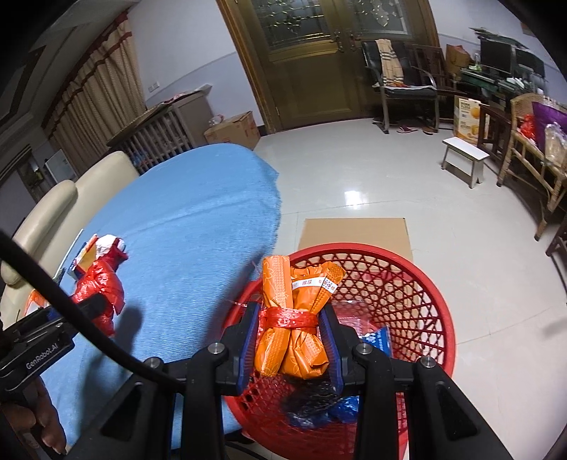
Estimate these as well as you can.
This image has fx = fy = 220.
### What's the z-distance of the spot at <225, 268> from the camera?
0.224 metres.

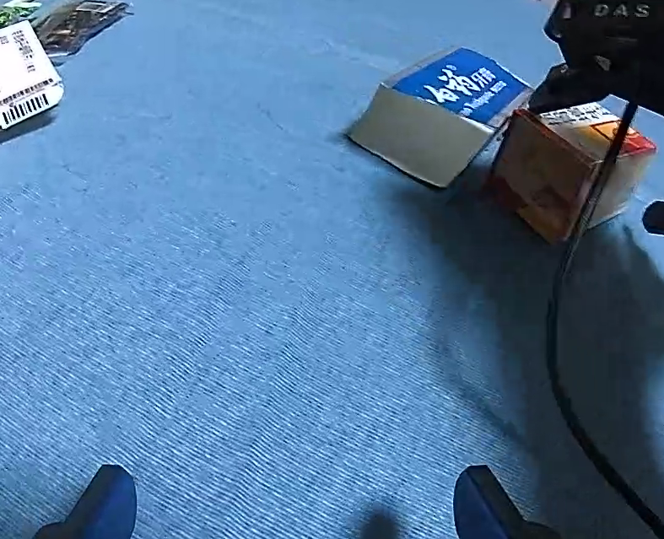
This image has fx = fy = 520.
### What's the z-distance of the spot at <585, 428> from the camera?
0.175 metres.

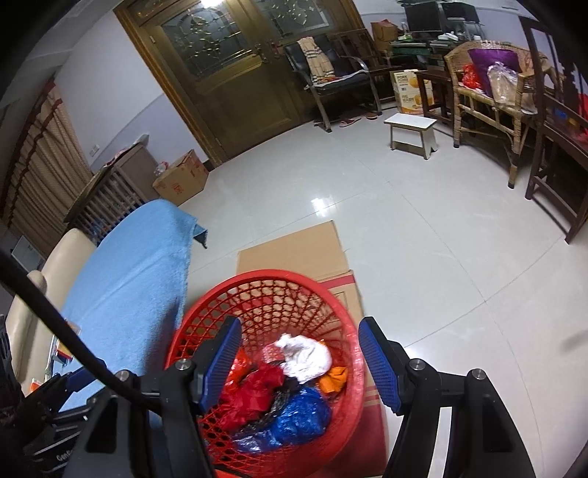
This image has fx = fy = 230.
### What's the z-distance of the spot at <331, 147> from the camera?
1.637 metres.

